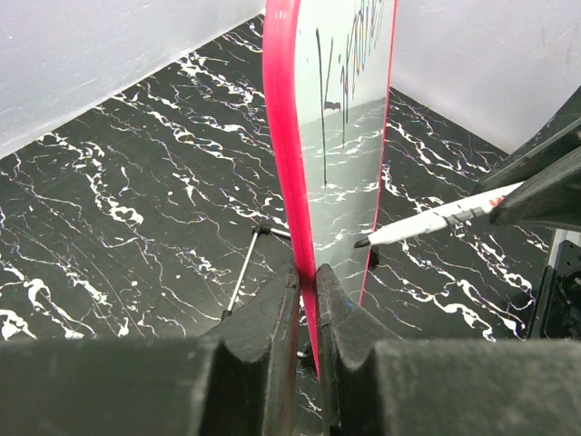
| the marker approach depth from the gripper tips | 1.5 in |
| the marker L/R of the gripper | right |
